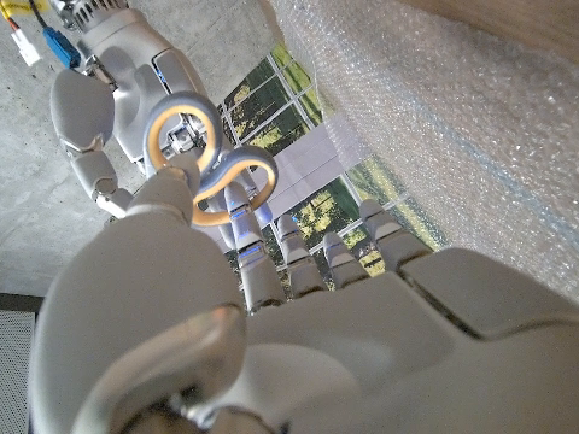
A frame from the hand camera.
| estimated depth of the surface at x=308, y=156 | 690 mm. |
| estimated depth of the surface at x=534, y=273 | 319 mm. |
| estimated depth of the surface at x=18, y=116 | 679 mm. |
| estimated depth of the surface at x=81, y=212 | 989 mm. |
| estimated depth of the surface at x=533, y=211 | 260 mm. |
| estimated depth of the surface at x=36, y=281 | 1138 mm. |
